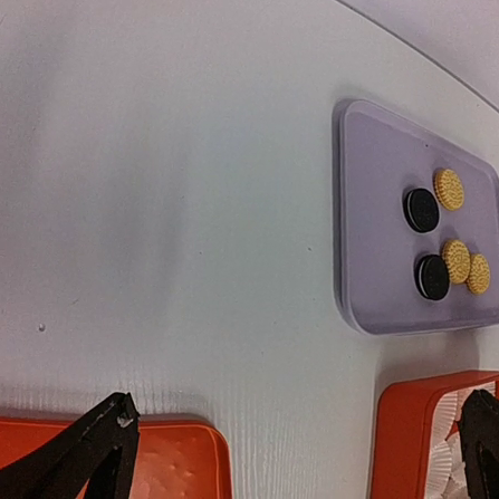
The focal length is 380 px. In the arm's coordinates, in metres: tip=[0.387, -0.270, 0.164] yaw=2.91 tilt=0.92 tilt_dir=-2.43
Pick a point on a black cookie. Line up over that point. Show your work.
Black cookie: at (430, 272)
Spot straight below the gripper: (147, 362)
Gap right in the picture ≈ 0.259 m
Gap up in the picture ≈ 0.073 m
Picture right, in the arm's axes = (cos(yaw), sin(yaw)) = (cos(2.91), sin(2.91)) = (-0.973, 0.230)
Picture up, in the arm's axes = (-sin(yaw), cos(yaw)) = (-0.230, -0.973)
Move = gap right * picture right + gap up * picture up = 0.259 * (-0.973, 0.230) + 0.073 * (-0.230, -0.973) = (-0.269, -0.011) m
New position = tip + move = (0.387, -0.270) + (-0.269, -0.011) = (0.118, -0.281) m
Length of the move = sqrt((-0.269)^2 + (-0.011)^2) = 0.269 m
Lined up to begin with (within 0.02 m)? 0.269 >= 0.02, so no
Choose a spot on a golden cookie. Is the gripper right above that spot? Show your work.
Golden cookie: at (456, 253)
Spot straight below the gripper: (147, 362)
Gap right in the picture ≈ 0.308 m
Gap up in the picture ≈ 0.097 m
Picture right, in the arm's axes = (cos(yaw), sin(yaw)) = (cos(2.91), sin(2.91)) = (-0.973, 0.230)
Picture up, in the arm's axes = (-sin(yaw), cos(yaw)) = (-0.230, -0.973)
Move = gap right * picture right + gap up * picture up = 0.308 * (-0.973, 0.230) + 0.097 * (-0.230, -0.973) = (-0.322, -0.024) m
New position = tip + move = (0.387, -0.270) + (-0.322, -0.024) = (0.065, -0.294) m
Length of the move = sqrt((-0.322)^2 + (-0.024)^2) = 0.323 m
Lined up (within 0.02 m)? 0.323 >= 0.02, so no
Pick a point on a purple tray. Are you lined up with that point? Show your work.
Purple tray: at (389, 155)
Spot straight below the gripper: (147, 362)
Gap right in the picture ≈ 0.217 m
Gap up in the picture ≈ 0.191 m
Picture right, in the arm's axes = (cos(yaw), sin(yaw)) = (cos(2.91), sin(2.91)) = (-0.973, 0.230)
Picture up, in the arm's axes = (-sin(yaw), cos(yaw)) = (-0.230, -0.973)
Move = gap right * picture right + gap up * picture up = 0.217 * (-0.973, 0.230) + 0.191 * (-0.230, -0.973) = (-0.255, -0.136) m
New position = tip + move = (0.387, -0.270) + (-0.255, -0.136) = (0.132, -0.406) m
Length of the move = sqrt((-0.255)^2 + (-0.136)^2) = 0.289 m
Lined up (within 0.02 m)? 0.289 >= 0.02, so no
